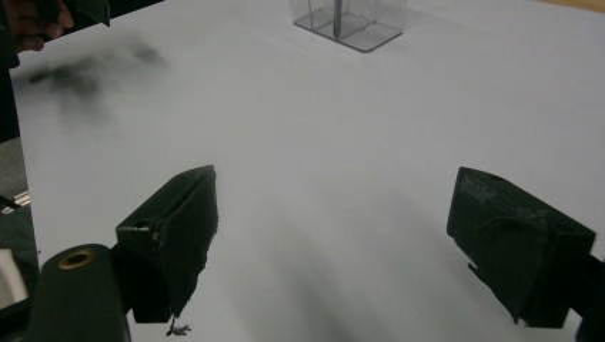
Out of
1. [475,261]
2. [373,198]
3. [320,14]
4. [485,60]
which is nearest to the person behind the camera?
[475,261]

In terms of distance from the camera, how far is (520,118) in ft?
0.719

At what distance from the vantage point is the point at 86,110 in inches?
12.36

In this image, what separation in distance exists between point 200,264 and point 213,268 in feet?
0.337

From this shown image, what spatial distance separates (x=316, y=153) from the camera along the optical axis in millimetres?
226

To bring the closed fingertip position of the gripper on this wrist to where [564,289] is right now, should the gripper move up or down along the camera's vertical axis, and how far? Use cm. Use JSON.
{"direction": "down", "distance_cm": 1.9}

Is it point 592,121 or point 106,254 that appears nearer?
point 106,254

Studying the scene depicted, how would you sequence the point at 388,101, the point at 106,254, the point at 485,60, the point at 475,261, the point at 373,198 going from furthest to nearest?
the point at 485,60, the point at 388,101, the point at 373,198, the point at 475,261, the point at 106,254

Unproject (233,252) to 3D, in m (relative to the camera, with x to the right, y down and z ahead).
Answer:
(-0.040, 0.048, 0.181)

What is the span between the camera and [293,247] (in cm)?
17.8

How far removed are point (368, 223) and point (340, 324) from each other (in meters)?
0.058

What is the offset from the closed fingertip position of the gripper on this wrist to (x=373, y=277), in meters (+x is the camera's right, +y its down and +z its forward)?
(0.028, 0.048, 0.047)

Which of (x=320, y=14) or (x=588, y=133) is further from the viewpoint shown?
(x=320, y=14)

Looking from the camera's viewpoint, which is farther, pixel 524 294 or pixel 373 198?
pixel 373 198

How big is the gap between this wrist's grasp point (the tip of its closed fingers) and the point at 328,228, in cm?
7.6

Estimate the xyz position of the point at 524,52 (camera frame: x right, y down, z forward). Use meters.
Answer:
(0.198, -0.106, 0.273)

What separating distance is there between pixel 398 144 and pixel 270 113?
110mm

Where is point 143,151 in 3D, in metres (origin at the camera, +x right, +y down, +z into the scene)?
(-0.131, -0.016, 0.255)

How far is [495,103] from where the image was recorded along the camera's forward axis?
23.4cm

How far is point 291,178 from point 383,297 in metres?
0.095

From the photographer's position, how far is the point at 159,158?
24.6 cm

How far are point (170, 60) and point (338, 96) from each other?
0.714 feet

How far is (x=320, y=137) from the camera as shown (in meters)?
0.236

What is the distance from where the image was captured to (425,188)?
19.1 centimetres

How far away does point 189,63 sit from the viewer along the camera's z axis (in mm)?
349

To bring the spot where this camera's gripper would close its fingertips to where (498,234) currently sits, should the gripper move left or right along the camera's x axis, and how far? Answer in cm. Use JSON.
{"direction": "right", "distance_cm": 4.0}

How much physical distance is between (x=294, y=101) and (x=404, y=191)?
0.422 ft
